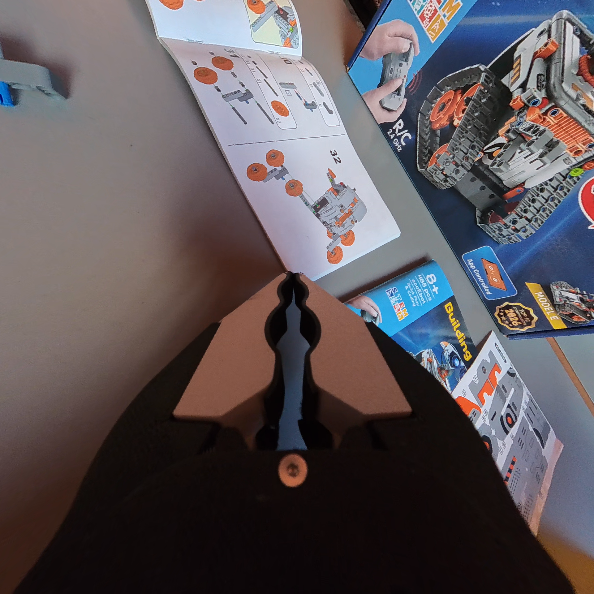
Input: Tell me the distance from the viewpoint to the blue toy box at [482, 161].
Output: The blue toy box at [482, 161] sits about 204 millimetres away.
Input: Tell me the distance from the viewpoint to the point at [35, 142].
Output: The point at [35, 142] sits about 116 millimetres away.
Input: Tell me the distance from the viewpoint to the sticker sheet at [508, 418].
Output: The sticker sheet at [508, 418] sits about 217 millimetres away.
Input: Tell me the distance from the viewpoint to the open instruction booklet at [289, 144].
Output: The open instruction booklet at [289, 144] sits about 186 millimetres away.
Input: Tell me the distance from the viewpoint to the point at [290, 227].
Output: The point at [290, 227] sits about 169 millimetres away.
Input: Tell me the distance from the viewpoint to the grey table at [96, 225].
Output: The grey table at [96, 225] sits about 118 millimetres away.
